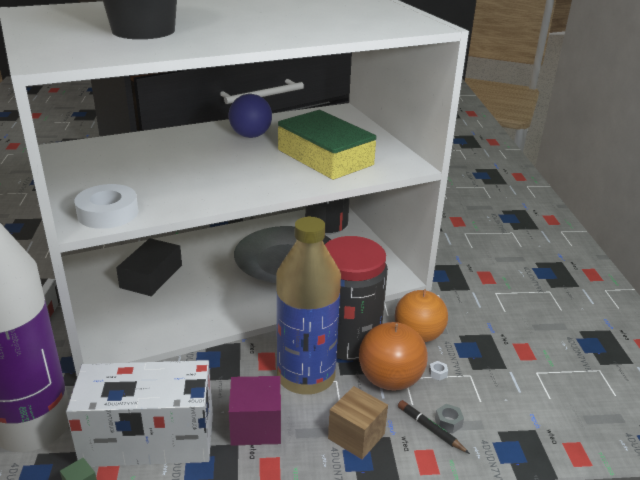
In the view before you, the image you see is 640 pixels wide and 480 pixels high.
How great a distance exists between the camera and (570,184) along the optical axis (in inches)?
81.03

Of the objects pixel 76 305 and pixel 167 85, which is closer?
pixel 76 305

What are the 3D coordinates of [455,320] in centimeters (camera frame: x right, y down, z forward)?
(17.3, 10.3, 85.6)

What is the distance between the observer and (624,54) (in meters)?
1.741

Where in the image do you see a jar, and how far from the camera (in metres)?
(358, 290), 0.726 metres

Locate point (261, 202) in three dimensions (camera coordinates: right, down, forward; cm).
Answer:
(-6.4, -4.1, 73.7)

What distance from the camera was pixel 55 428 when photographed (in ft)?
2.191

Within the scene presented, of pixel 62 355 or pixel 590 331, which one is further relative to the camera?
pixel 590 331

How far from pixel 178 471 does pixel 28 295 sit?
21.9cm

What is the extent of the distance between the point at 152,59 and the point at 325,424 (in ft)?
1.317

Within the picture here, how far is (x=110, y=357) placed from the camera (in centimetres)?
76.5

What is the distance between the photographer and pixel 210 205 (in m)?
0.728

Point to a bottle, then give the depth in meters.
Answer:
(307,312), 0.677 meters

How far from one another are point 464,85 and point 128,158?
3.417ft

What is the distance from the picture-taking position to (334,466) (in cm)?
65.6

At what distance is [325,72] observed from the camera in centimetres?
116.6

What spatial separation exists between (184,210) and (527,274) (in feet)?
1.650

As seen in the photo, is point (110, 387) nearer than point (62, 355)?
Yes

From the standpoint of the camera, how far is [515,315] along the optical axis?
0.868 meters
